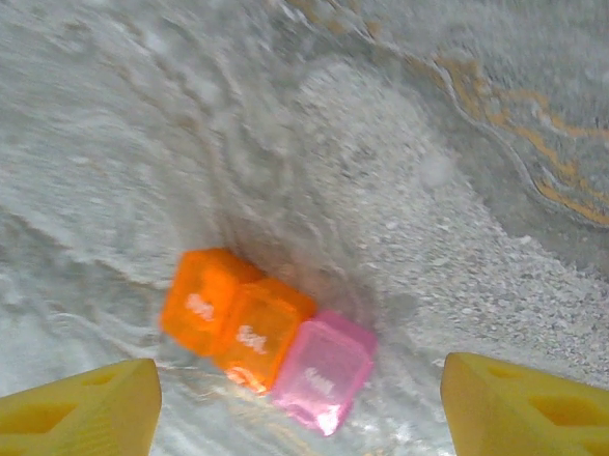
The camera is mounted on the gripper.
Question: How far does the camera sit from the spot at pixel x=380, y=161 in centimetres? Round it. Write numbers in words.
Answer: sixteen centimetres

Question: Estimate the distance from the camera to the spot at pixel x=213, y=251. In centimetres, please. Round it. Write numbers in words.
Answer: eighteen centimetres

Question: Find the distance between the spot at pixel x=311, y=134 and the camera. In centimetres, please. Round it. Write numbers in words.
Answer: seventeen centimetres

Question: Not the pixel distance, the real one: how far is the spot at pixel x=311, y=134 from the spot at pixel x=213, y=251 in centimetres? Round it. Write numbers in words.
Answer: seven centimetres

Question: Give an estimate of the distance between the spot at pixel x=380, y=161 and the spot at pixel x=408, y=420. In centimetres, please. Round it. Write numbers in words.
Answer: ten centimetres

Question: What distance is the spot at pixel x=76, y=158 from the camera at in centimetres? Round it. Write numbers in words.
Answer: twenty-one centimetres

